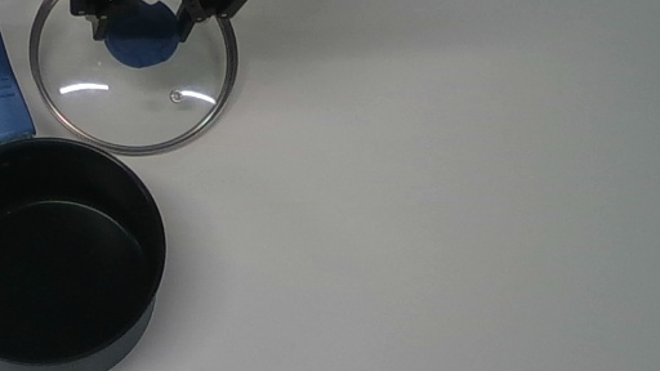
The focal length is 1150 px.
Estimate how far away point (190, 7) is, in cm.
84.4
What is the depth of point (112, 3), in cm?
83.6
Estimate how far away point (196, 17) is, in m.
0.87
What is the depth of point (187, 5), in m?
0.84
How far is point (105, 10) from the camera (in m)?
0.85
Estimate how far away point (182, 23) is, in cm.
89.5
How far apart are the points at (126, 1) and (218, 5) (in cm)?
7.8
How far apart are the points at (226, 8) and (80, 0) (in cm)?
11.2
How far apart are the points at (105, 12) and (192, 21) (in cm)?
7.1
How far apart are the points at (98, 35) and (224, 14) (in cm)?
9.9
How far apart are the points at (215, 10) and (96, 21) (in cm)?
9.1
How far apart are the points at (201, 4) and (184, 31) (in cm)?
5.4
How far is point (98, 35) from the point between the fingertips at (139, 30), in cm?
3.7
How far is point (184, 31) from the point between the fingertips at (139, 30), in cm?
3.7
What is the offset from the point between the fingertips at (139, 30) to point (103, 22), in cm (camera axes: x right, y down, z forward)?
-2.6, -0.1, -3.9
